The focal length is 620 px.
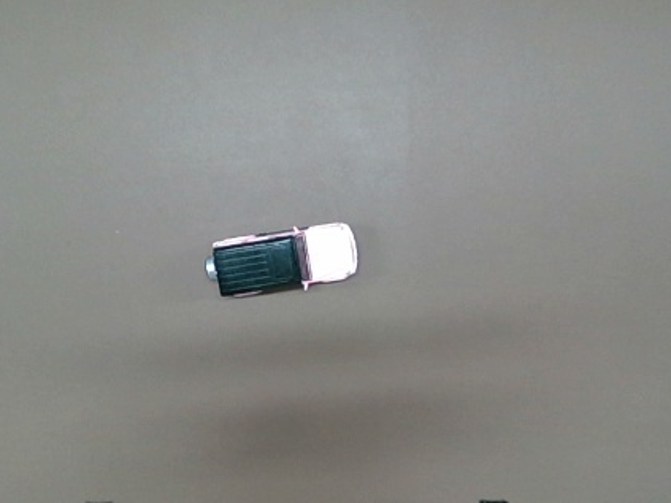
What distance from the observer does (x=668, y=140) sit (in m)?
0.565

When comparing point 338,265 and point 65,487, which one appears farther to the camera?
point 65,487

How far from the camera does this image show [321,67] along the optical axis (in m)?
0.557

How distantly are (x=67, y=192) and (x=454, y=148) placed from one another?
0.355 m

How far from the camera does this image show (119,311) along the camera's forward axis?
57.2 cm

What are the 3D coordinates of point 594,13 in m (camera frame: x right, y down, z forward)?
(0.231, -0.212, 0.556)

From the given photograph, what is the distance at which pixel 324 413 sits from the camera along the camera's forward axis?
22.89 inches

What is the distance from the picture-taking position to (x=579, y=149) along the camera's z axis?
1.855 ft

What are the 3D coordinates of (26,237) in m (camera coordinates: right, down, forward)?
(-0.285, -0.013, 0.565)

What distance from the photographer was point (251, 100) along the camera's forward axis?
558mm

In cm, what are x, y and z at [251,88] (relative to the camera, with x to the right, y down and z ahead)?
(-7.5, -14.6, 55.7)

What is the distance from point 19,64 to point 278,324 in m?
0.328

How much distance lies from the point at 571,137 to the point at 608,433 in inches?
11.28

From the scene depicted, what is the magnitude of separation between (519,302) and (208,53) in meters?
0.364

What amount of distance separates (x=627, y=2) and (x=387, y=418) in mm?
437

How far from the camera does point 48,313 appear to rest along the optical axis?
0.571 meters

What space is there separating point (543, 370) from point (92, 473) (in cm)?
44.5

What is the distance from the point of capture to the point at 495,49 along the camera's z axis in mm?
557

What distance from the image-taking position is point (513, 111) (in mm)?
562
